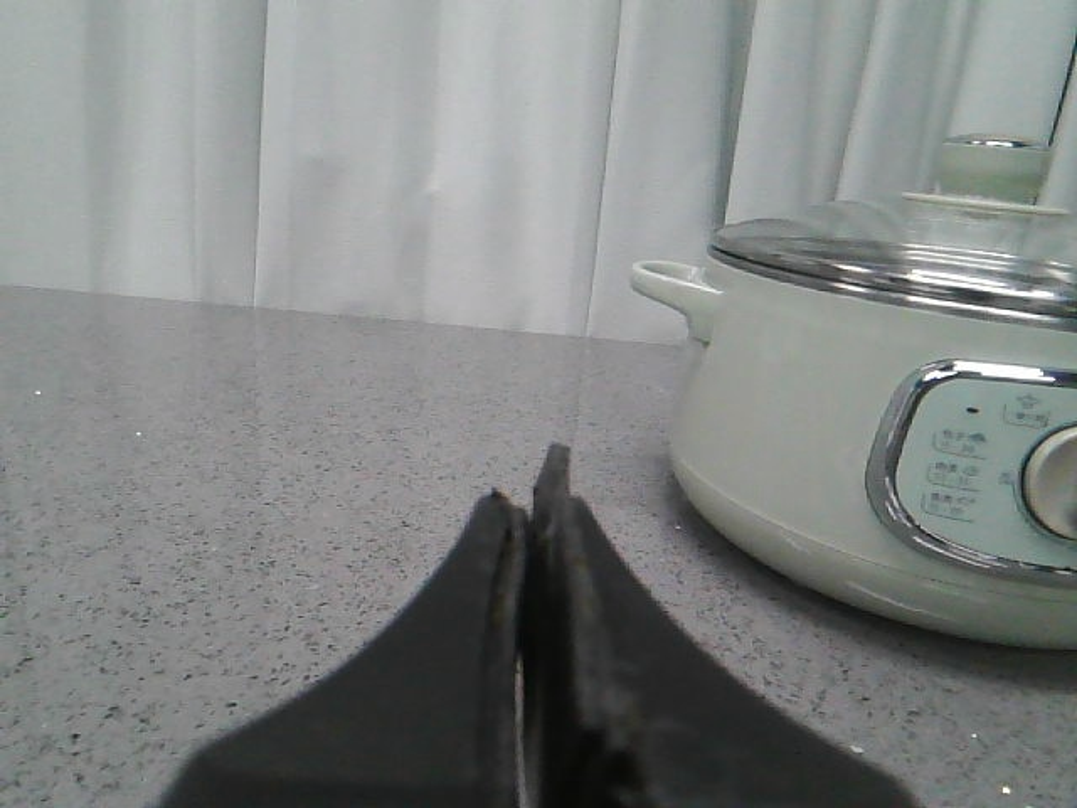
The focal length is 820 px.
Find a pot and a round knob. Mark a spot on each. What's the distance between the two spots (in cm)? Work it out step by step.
Pot: at (877, 419), depth ≈ 30.0 cm
Round knob: at (1049, 483), depth ≈ 27.5 cm
Difference across the image ≈ 5.0 cm
Depth difference = 30.0 − 27.5 = 2.5 cm
Total distance = √(difference across the image² + depth difference²) = √(5.0² + 2.5²) = 5.6 cm
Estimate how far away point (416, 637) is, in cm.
7.8
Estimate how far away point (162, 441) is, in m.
0.454
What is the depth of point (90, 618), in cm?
29.2
